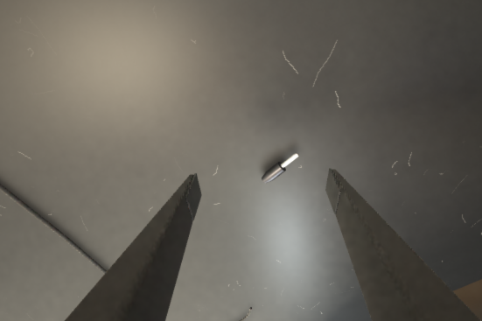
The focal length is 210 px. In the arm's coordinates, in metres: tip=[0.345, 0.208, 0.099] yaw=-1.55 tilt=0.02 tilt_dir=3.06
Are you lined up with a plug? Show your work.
Plug: pixel (277, 169)
Spot straight below the gripper: (262, 130)
Offset right in the picture: about 0.012 m
Offset up in the picture: about -0.032 m
Picture right, in the arm's axes = (cos(yaw), sin(yaw)) = (cos(-1.55), sin(-1.55)) = (0.021, -1.000)
Picture up, in the arm's axes = (-sin(yaw), cos(yaw)) = (1.000, 0.021)
Move = offset right * picture right + offset up * picture up = 0.012 * (0.021, -1.000) + (-0.032) * (1.000, 0.021) = (-0.032, -0.013) m
Goal = tip + move = (0.345, 0.208) + (-0.032, -0.013) = (0.313, 0.195) m
Distance to move = sqrt((-0.032)^2 + (-0.013)^2) = 0.035 m
Lined up (within 0.02 m)? 0.035 >= 0.02, so no
